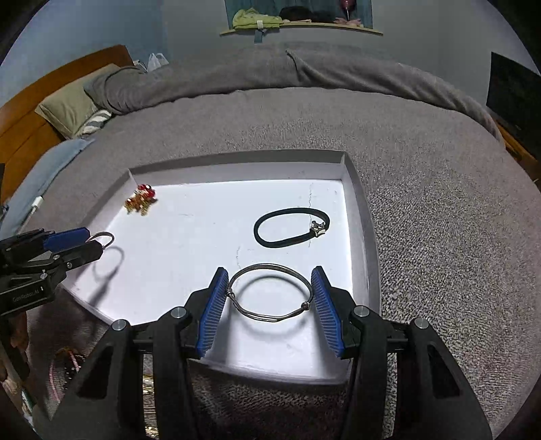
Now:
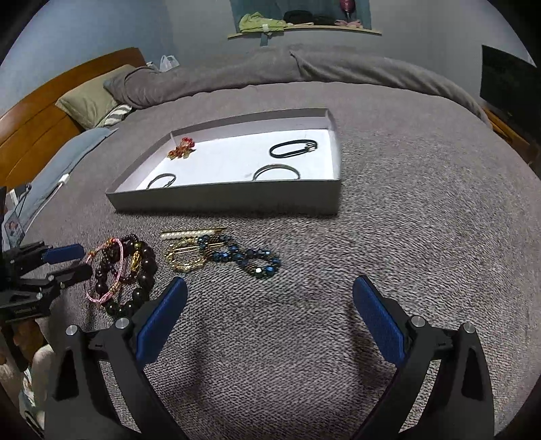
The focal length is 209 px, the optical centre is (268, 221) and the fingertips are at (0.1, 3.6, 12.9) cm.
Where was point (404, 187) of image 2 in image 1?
[447, 315]
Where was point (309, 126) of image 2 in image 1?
[316, 174]
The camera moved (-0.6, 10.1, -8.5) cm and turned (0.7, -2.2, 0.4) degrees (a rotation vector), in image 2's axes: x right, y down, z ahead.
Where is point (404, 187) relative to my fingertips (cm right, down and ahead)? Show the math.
In image 1: (447, 315)
Lens distortion: too large to triangulate
Estimated depth ~ 17.7 cm
Right of the camera ~ 13.8 cm
Down from the camera ~ -3.5 cm
Offset = (right, down, depth) - fingertips = (13.8, -3.5, 17.7) - (0.1, 3.6, 12.9) = (13.7, -7.1, 4.8) cm
Between the fingers? no
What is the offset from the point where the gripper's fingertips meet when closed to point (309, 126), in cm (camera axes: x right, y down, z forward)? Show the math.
In image 1: (316, 174)
Lens distortion: too large to triangulate
Estimated depth ~ 29.2 cm
Right of the camera ~ 6.4 cm
Down from the camera ~ -14.7 cm
Offset = (right, down, depth) - fingertips = (6.4, -14.7, 29.2) - (0.1, 3.6, 12.9) = (6.3, -18.3, 16.3) cm
Between the fingers? no
